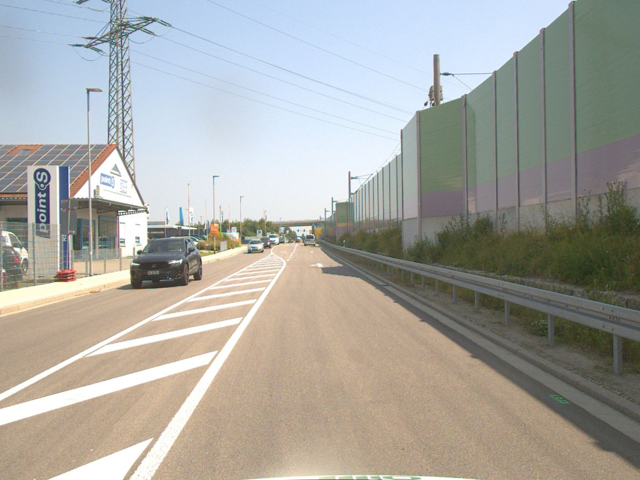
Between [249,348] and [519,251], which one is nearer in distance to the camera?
[249,348]

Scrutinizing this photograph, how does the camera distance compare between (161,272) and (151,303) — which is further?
(161,272)

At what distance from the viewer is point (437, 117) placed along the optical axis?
27.6m

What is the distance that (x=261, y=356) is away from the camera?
8.41 meters

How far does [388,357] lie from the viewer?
8378 millimetres

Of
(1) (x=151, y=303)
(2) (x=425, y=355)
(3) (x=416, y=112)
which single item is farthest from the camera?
(3) (x=416, y=112)

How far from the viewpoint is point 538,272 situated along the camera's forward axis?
1473 cm

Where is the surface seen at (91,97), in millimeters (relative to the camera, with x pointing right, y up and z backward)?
(-9652, 5738, -27514)

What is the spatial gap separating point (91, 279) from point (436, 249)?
1368cm

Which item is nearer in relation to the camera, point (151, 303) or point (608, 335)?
point (608, 335)

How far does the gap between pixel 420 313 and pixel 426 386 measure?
6717mm

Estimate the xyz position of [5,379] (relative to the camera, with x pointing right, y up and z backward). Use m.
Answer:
(-3.62, -1.53, -7.54)

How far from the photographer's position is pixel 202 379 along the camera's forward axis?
6988 mm

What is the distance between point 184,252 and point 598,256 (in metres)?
15.5

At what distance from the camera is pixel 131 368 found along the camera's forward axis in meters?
7.78

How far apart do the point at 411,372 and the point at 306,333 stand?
326cm

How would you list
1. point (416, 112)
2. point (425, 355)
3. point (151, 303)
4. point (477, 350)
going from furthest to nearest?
point (416, 112) > point (151, 303) > point (477, 350) > point (425, 355)

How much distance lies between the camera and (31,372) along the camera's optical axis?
7.87 meters

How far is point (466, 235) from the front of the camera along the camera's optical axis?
24.0 m

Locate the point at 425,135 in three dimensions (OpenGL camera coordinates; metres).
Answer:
(4.65, 4.39, -28.43)

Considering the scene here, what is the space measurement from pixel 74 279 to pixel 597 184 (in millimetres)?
18794

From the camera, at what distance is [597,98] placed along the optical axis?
1448cm

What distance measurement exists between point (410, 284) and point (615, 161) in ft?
26.2
